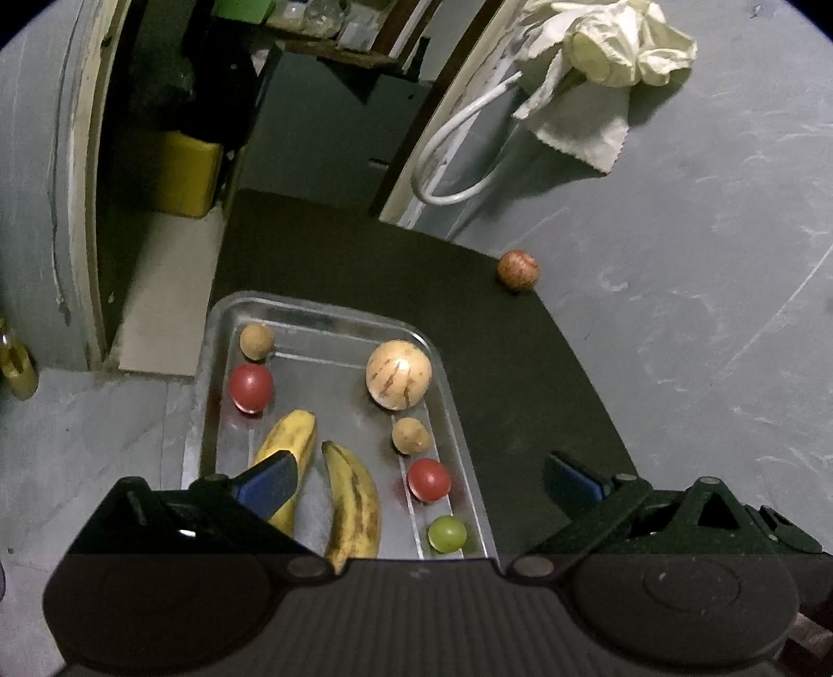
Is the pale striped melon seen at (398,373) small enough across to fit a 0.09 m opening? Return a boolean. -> True
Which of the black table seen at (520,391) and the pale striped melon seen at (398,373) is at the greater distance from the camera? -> The black table.
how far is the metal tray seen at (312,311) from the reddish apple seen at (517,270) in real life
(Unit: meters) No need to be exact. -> About 0.34 m.
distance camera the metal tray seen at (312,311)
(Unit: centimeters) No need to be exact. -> About 33 cm.
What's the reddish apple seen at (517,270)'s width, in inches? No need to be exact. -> About 3 in.
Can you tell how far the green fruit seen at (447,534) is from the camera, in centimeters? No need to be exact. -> About 24 cm.
